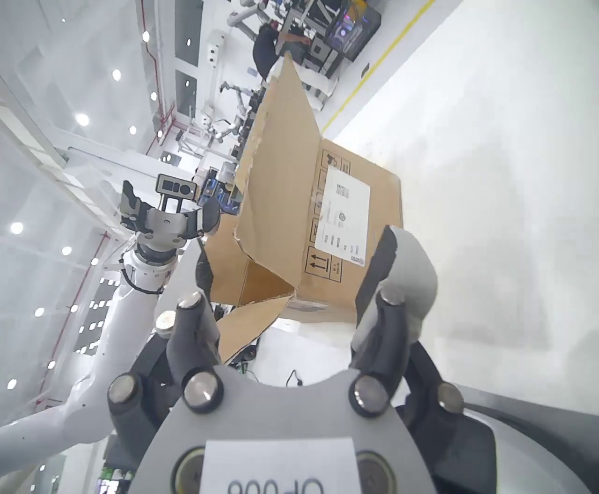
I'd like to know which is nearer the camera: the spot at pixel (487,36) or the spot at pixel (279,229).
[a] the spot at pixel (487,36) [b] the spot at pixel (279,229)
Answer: b
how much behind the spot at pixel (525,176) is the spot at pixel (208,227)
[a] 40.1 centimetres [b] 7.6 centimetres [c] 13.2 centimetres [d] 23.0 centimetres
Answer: c
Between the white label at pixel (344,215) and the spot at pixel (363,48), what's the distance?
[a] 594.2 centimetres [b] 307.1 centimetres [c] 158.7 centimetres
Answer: b
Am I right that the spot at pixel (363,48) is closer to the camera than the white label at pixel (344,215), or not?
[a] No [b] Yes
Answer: a
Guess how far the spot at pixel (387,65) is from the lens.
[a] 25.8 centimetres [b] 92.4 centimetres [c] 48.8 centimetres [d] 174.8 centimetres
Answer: d
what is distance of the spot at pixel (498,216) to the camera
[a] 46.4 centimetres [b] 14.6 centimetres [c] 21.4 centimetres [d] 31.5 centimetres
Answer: c
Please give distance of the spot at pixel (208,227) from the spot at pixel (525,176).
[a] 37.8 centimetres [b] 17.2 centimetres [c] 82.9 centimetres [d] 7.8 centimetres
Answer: a
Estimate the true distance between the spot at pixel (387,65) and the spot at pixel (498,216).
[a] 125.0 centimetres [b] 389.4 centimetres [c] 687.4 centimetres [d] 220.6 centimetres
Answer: d
